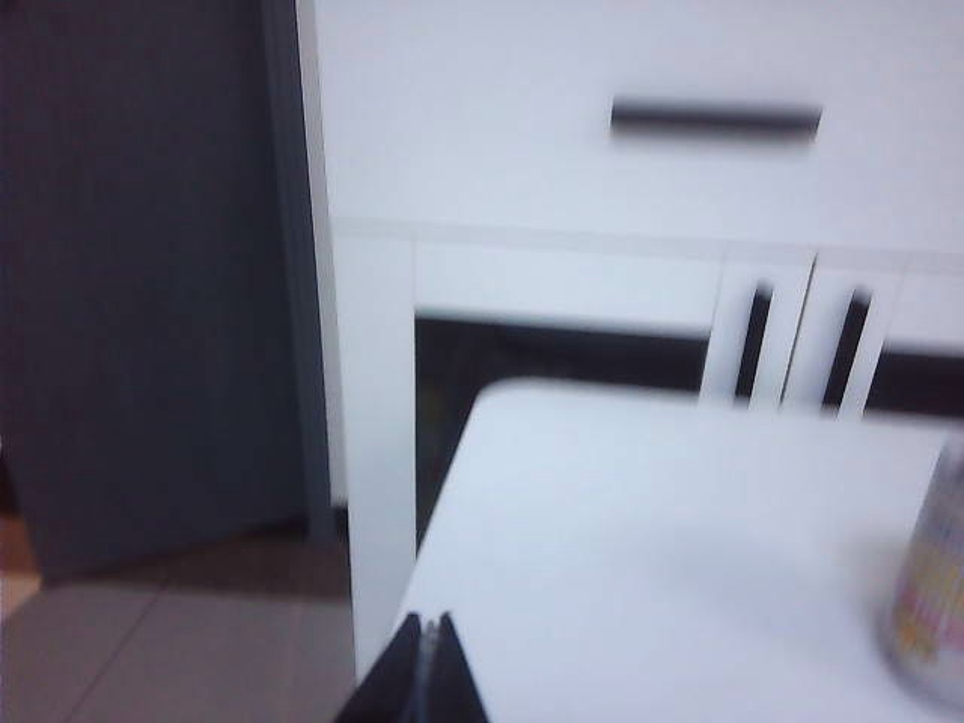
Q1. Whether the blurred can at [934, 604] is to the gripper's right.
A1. yes

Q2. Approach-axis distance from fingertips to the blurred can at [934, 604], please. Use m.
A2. 0.142 m

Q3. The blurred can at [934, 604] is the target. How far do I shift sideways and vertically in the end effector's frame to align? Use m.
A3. right by 0.195 m, down by 0.152 m

